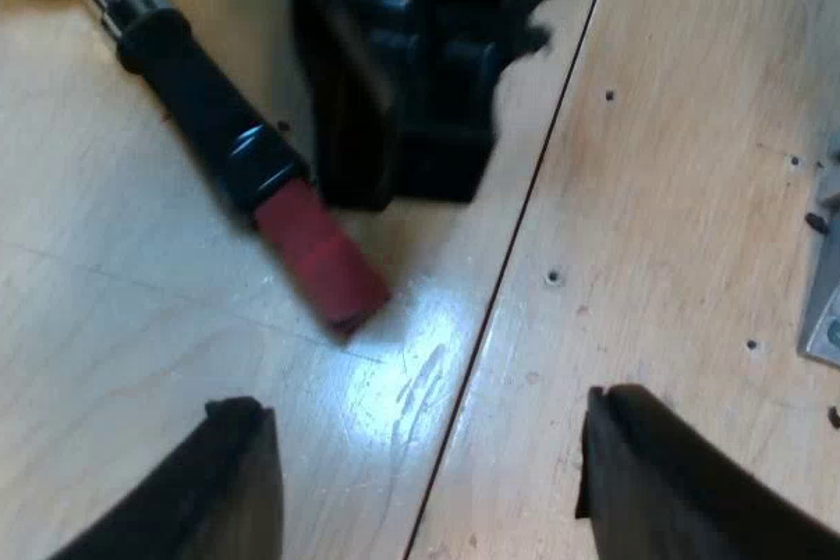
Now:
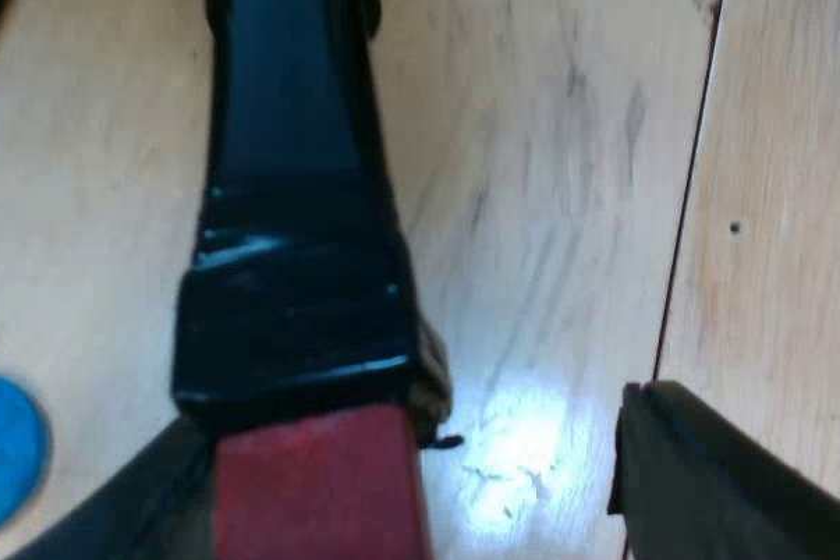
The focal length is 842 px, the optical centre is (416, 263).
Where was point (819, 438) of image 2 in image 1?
[649, 278]
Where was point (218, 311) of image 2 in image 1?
moved
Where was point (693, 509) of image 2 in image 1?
on the gripper
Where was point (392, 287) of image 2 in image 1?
moved
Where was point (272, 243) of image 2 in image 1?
moved
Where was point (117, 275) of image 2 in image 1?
[38, 61]
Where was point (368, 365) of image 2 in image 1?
moved
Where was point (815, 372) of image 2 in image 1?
[655, 224]
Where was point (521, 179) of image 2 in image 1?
hidden
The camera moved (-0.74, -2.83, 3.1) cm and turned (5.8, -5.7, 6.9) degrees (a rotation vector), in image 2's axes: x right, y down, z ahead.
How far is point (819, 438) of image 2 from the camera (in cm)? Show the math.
In image 1: (649, 278)
Lens distortion: small
Corrected for the turn = (649, 278) rotated by (-5.8, 5.7, -6.9) degrees = (749, 331)
Parallax in y = 331 - 438 = -107 px
Pixels from centre = 331 - 263 = 68 px
Depth = (focal length · move down - pixels from centre · move ahead) / parallax = (842 · (-2.83) - 68 · 3.1) / (-107) = (-2382.86 - 210.8) / (-107) = -2593.66 / (-107) = 24.2 cm
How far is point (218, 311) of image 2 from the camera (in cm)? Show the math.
In image 1: it moved, so can't triangulate
Estimated depth ≈ 8.8 cm
